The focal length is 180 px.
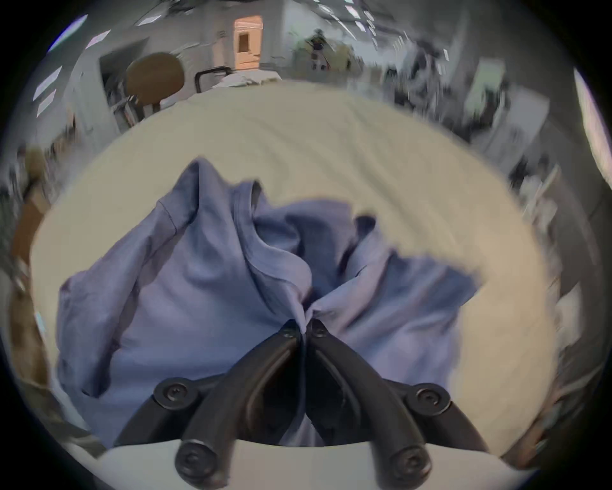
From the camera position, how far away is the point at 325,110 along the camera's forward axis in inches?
14.72

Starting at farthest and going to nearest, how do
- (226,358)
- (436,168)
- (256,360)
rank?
(436,168) > (226,358) > (256,360)

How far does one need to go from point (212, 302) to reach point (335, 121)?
0.409 metres

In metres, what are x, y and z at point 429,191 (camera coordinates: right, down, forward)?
(0.216, -0.094, 0.259)

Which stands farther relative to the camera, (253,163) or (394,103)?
(394,103)

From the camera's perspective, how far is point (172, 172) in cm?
19.4

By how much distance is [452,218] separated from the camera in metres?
0.239

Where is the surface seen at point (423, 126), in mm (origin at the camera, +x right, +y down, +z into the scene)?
(507, -516, 561)

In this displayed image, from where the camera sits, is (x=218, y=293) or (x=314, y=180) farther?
(x=314, y=180)

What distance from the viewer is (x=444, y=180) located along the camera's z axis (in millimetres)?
304

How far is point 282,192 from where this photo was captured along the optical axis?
195 mm

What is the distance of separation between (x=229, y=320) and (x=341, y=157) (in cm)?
25.6

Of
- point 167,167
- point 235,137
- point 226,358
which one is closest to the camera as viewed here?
point 226,358

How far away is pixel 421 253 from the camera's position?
0.186 meters

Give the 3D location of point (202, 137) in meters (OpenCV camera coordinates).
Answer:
(-0.184, -0.193, 0.248)

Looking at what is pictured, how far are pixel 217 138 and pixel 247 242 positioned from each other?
0.235 metres

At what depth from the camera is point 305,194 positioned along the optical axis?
198 millimetres

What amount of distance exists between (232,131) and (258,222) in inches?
9.28

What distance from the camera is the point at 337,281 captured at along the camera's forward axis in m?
0.138

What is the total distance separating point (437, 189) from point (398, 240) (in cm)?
19.4

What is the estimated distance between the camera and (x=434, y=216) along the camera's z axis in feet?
0.746

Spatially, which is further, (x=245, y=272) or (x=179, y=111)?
(x=179, y=111)

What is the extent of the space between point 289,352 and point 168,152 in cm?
34.0
